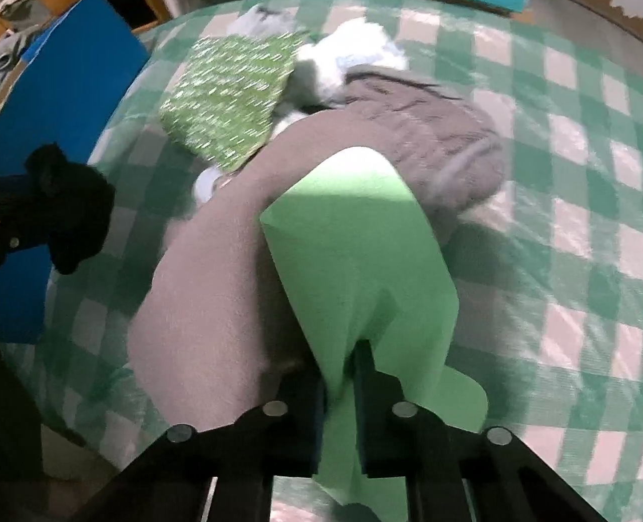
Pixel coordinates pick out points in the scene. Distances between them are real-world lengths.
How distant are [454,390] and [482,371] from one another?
2.5cm

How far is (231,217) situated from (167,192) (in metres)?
0.108

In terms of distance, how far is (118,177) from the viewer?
193 mm

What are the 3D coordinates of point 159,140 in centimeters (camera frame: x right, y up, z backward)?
(-12.2, 9.1, -19.7)

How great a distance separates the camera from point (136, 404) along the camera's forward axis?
0.150 meters

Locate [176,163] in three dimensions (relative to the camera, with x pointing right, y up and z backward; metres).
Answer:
(-0.102, 0.068, -0.192)

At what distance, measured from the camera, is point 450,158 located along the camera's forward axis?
0.111 metres

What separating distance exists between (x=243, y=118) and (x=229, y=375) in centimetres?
11.7

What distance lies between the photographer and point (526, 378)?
129 millimetres

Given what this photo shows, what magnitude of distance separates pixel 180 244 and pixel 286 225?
0.179ft

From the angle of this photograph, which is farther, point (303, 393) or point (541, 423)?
point (541, 423)

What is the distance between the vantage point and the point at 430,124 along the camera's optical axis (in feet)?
0.362

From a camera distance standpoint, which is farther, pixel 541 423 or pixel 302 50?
pixel 302 50

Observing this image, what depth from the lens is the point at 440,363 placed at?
11.2 cm

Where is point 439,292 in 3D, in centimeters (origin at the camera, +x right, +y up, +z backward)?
(4.5, -1.2, -11.2)

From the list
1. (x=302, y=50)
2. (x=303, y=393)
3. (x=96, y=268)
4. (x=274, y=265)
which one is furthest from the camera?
(x=96, y=268)

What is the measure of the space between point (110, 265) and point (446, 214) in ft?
0.687

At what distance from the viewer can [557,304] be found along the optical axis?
136 millimetres

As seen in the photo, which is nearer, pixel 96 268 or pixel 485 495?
pixel 485 495

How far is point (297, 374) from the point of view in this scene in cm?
9.4

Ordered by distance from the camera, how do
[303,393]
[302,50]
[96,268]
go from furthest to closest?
[96,268] > [302,50] > [303,393]

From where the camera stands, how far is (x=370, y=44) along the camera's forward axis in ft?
0.440

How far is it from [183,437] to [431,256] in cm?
10.2
